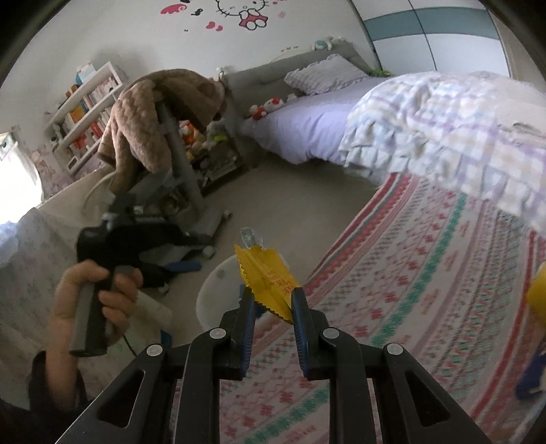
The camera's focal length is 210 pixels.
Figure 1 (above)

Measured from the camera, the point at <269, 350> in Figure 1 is 235 mm away.
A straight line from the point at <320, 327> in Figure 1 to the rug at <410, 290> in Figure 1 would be 199 mm long.
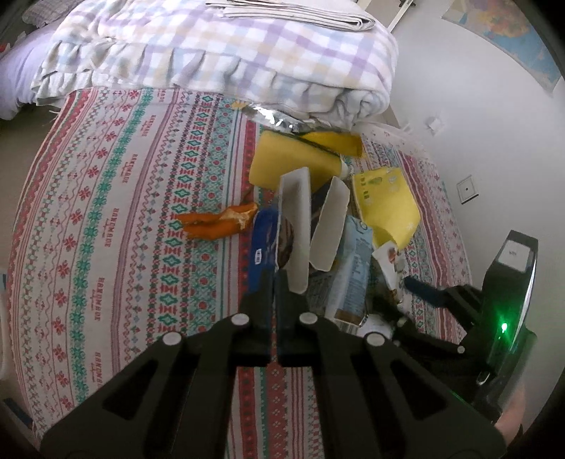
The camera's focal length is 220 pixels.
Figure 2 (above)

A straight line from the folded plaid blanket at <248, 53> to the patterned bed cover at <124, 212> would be 225 mm long.
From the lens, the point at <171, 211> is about 193 mm away.
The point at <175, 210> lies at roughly 195 mm from the camera.
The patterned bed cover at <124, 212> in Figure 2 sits 175 mm from the camera.
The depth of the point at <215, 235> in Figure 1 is 1110 mm.
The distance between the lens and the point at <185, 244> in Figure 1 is 238 mm.
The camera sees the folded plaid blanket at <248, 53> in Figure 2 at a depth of 201 mm.
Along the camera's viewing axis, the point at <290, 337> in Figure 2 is 74 mm out.
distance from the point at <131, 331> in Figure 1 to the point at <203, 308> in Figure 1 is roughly 415 mm
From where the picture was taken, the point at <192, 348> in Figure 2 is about 65 mm away.
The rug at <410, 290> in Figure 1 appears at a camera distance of 212 mm.
